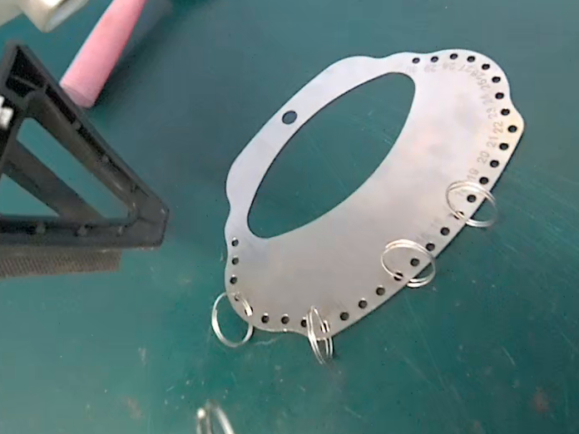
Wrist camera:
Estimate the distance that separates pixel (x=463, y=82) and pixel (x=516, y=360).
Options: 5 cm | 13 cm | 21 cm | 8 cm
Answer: 13 cm
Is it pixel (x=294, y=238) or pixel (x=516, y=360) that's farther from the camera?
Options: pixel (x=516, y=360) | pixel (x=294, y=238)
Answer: pixel (x=294, y=238)
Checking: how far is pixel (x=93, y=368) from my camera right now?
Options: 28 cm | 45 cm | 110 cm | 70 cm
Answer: 28 cm
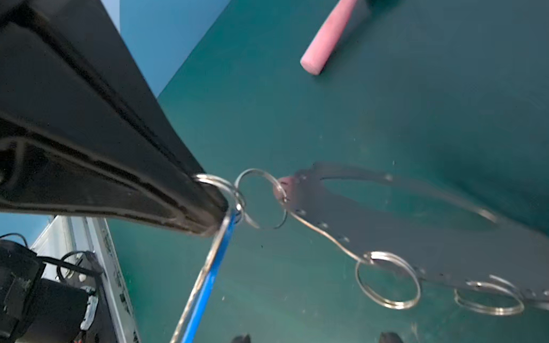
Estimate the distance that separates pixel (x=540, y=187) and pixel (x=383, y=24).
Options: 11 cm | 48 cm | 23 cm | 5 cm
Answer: 23 cm
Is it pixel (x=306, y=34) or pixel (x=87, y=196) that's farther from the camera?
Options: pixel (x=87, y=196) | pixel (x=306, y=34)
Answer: pixel (x=306, y=34)
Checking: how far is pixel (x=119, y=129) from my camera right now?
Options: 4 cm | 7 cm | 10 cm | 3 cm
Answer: 10 cm
